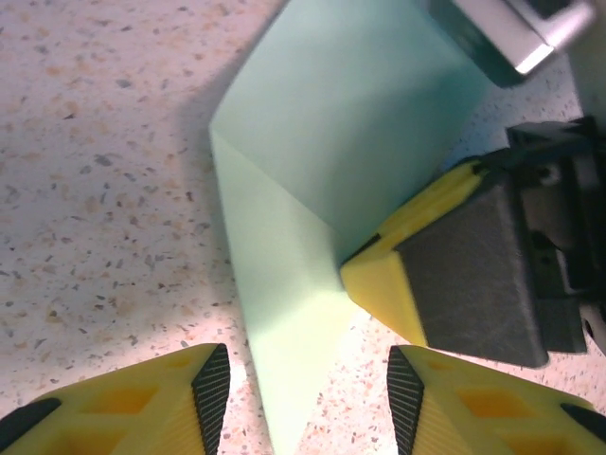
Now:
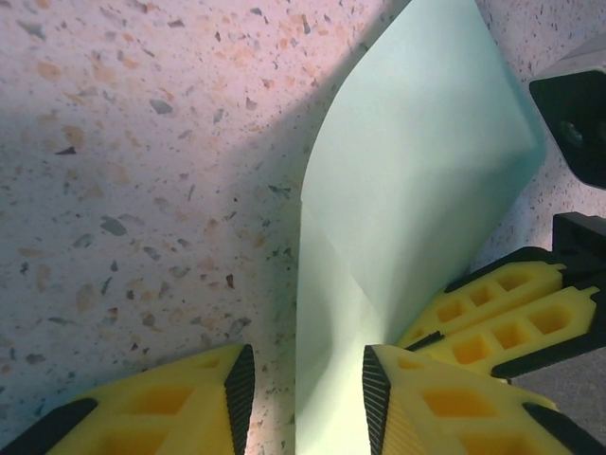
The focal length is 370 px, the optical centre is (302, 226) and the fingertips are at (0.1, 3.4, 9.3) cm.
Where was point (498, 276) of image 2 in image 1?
[434, 185]
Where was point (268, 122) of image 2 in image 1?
[204, 83]
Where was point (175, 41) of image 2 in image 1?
[127, 40]
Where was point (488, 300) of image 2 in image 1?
[419, 202]
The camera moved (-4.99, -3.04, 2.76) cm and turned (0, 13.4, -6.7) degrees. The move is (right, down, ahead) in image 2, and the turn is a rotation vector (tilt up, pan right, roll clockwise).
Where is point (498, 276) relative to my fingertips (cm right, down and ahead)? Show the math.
In image 1: (434, 185)
Lens distortion: small
Corrected for the turn = (434, 185) rotated by (0, -13.4, 6.7) degrees = (346, 197)
Parallax in x = 346 − 498 = -152 px
Pixels from centre = 346 − 302 = 44 px
Depth = (focal length × move right − pixels from centre × move ahead) / parallax = (370 × (-4.99) − 44 × 2.76) / (-152) = (-1846.3 − 121.44) / (-152) = -1967.74 / (-152) = 12.9 cm
Right of the camera = (x − centre x) × depth / focal length = (498 − 302) × 12.9 / 370 = 6.8 cm
Down from the camera = (y − centre y) × depth / focal length = (276 − 226) × 12.9 / 370 = 1.7 cm
Offset = (right, down, depth) − fingertips = (6.8, 1.7, 12.9) − (0.1, 3.4, 9.3) = (6.7, -1.7, 3.6) cm
If I closed now, would that point be between the fingertips? no
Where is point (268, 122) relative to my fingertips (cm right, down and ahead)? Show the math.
In image 1: (204, 83)
Lens distortion: small
Corrected for the turn = (204, 83) rotated by (0, -13.4, 6.7) degrees = (123, 53)
Parallax in x = 123 − 268 = -145 px
Pixels from centre = 123 − 302 = -179 px
Depth = (focal length × move right − pixels from centre × move ahead) / parallax = (370 × (-4.99) − (-179) × 2.76) / (-145) = (-1846.3 − (-494.04)) / (-145) = -1352.26 / (-145) = 9.3 cm
Right of the camera = (x − centre x) × depth / focal length = (268 − 302) × 9.3 / 370 = -0.9 cm
Down from the camera = (y − centre y) × depth / focal length = (122 − 226) × 9.3 / 370 = -2.6 cm
Offset = (right, down, depth) − fingertips = (-0.9, -2.6, 9.3) − (0.1, 3.4, 9.3) = (-1.0, -6.0, 0.0) cm
If I closed now, would that point be between the fingertips? no
